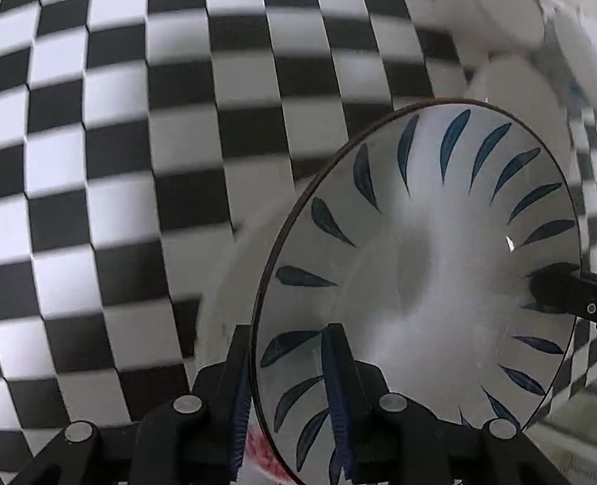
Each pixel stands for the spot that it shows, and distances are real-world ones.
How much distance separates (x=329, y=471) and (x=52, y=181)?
216 millimetres

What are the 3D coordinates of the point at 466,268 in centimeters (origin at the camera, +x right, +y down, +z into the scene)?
(7.9, 1.2, 15.8)

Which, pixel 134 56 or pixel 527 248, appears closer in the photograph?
pixel 527 248

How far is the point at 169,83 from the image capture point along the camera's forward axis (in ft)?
0.675

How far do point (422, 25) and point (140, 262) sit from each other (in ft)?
0.956

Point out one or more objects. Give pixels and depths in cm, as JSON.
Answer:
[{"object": "checkered counter", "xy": [45, 132], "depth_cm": 18.3}]

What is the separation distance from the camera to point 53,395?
0.180 metres

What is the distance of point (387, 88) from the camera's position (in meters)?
0.249

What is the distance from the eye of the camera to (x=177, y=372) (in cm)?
20.4

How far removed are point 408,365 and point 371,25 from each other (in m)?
0.247

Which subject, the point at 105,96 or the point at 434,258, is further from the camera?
the point at 105,96

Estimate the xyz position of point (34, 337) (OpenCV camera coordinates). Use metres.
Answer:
(-0.165, 0.060, 0.178)

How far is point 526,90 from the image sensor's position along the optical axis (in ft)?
0.723

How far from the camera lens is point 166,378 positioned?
0.202 meters

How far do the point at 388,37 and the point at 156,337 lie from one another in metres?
0.276

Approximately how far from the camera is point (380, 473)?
6.5 cm

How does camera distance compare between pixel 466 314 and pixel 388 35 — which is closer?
pixel 466 314

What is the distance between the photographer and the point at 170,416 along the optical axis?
7.0 centimetres
